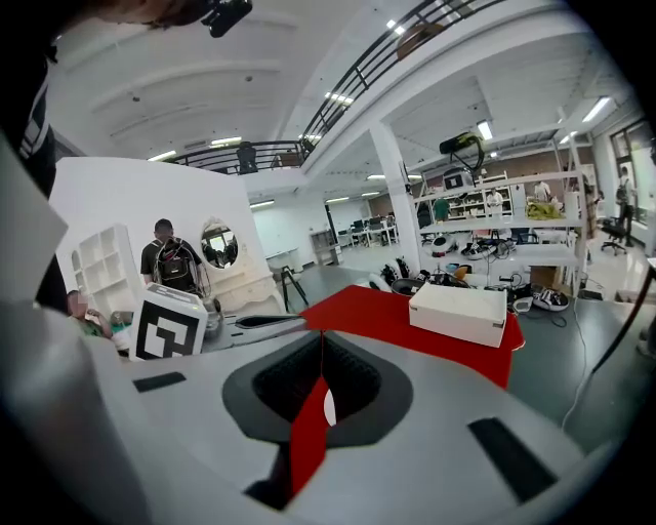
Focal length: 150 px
Let me know whether the point at (364, 150) is farther from the camera than 150cm. (Y/N)
Y
Measure the point at (316, 148) to the point at (456, 190), straight line.
274cm
depth from camera for the white box near (461, 311)
28cm
